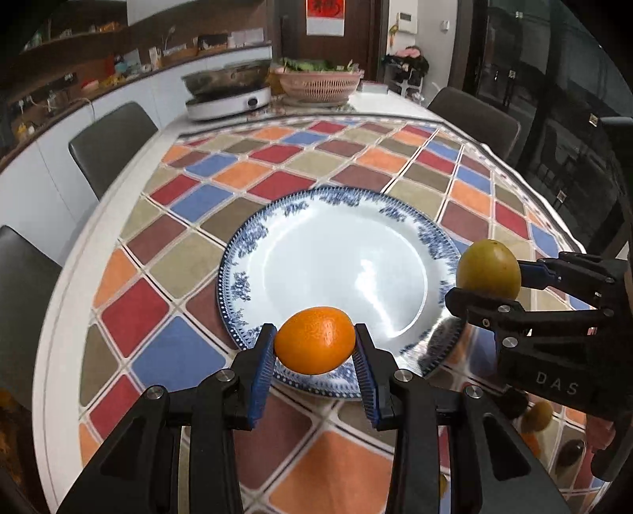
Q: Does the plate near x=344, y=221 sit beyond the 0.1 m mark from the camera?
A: yes
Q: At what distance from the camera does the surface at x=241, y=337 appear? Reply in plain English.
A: It's roughly 0.162 m from the lens.
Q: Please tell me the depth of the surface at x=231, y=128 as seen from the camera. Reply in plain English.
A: Roughly 0.460 m from the viewpoint.
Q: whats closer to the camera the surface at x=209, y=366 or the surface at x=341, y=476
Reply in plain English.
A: Closer: the surface at x=341, y=476
